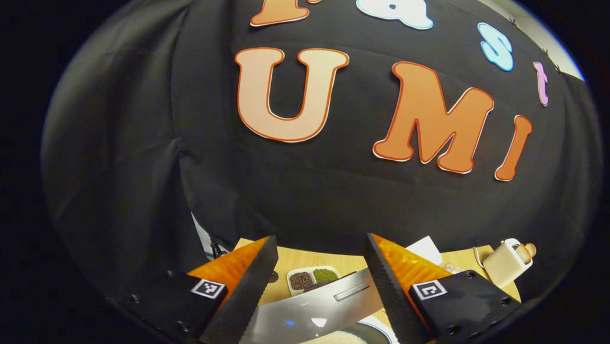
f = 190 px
From the viewpoint of this photo, the point at (x=408, y=75) is 0.360 meters away.
The range from the camera to the point at (x=256, y=122) is 0.494 meters.
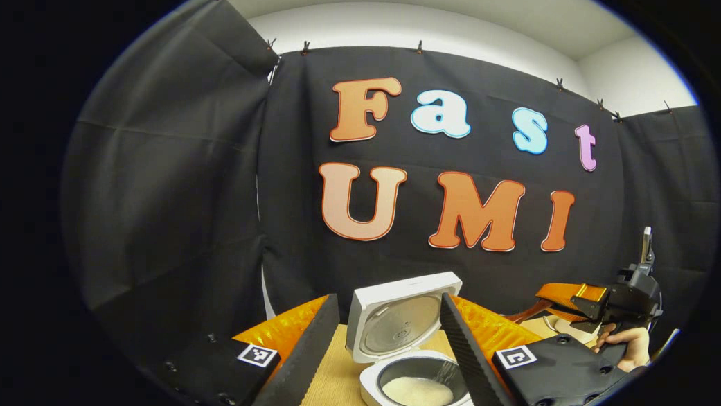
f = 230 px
From the viewpoint of this photo, the point at (x=415, y=150) is 0.755 meters away.
The range from the camera to the point at (x=521, y=199) is 0.694 meters.
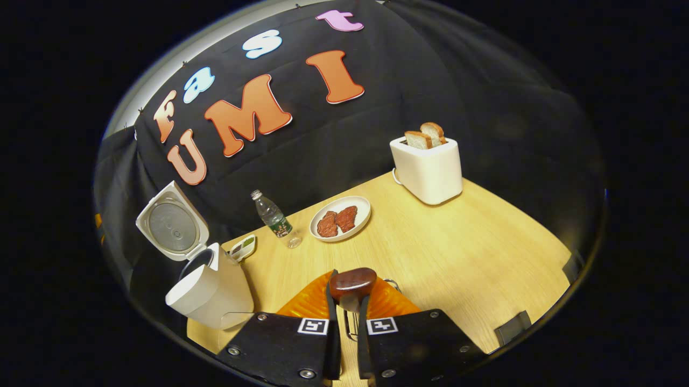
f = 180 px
From the viewpoint of this photo, the point at (x=225, y=231) is 0.811 meters away.
The range from the camera to the point at (x=434, y=117) is 0.620 meters.
